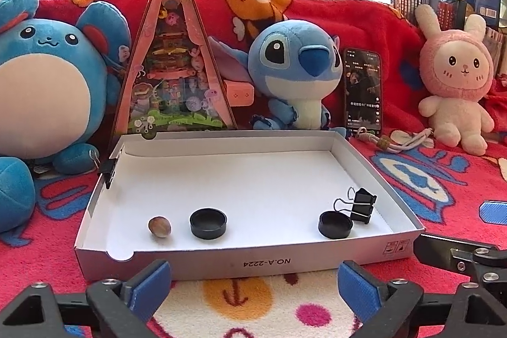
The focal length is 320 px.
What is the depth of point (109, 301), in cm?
8.1
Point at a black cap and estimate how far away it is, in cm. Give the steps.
Position in the image: (208, 222)
Opposite edges: (190, 224), (226, 224)
Span in the image = 226 - 190 = 36 px
Physical span ≈ 3.3 cm
Distance = focal length × physical span / span in the image = 320 × 3.3 / 36 = 29.3 cm
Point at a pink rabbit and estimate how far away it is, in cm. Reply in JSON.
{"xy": [455, 86], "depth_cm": 51.7}
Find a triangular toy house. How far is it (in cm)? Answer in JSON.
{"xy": [176, 86], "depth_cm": 39.4}
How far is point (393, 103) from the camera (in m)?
0.58
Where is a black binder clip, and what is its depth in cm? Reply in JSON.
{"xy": [362, 206], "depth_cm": 31.5}
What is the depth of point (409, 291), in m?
0.09
